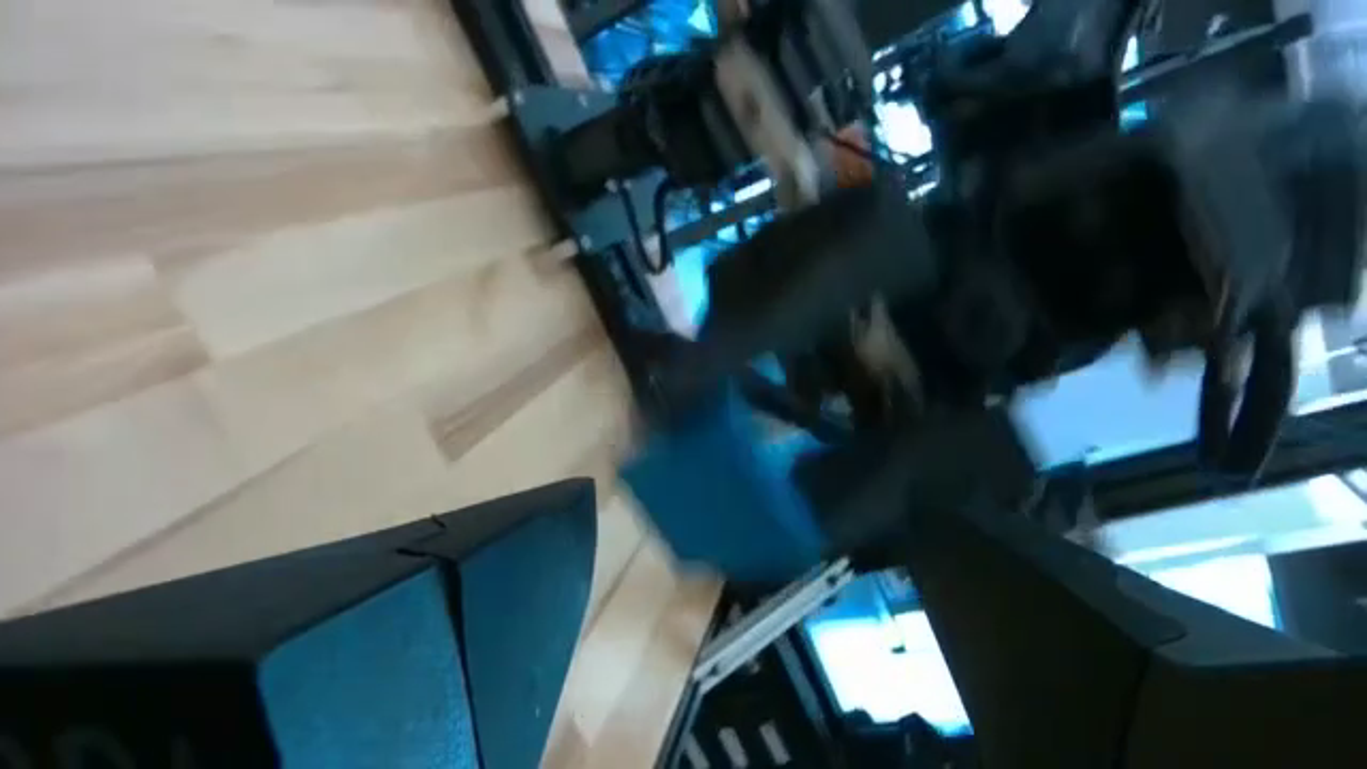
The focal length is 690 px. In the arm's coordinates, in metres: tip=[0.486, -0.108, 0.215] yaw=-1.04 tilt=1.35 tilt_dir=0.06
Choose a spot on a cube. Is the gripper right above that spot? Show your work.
Cube: pixel (716, 481)
Spot straight below the gripper: (2, 701)
Gap right in the image ≈ 0.006 m
Gap up in the image ≈ 0.012 m
Image right, in the arm's axes = (cos(yaw), sin(yaw)) = (cos(-1.04), sin(-1.04)) = (0.506, -0.862)
Image up, in the arm's axes = (-sin(yaw), cos(yaw)) = (0.862, 0.506)
Move = gap right × image right + gap up × image up = 0.006 × (0.506, -0.862) + 0.012 × (0.862, 0.506) = (0.013, 0.001) m
New position = tip + move = (0.486, -0.108) + (0.013, 0.001) = (0.499, -0.107) m
Length of the move = √(0.013² + 0.001²) = 0.013 m
Lined up (within 0.02 m)? 0.013 < 0.02, so yes
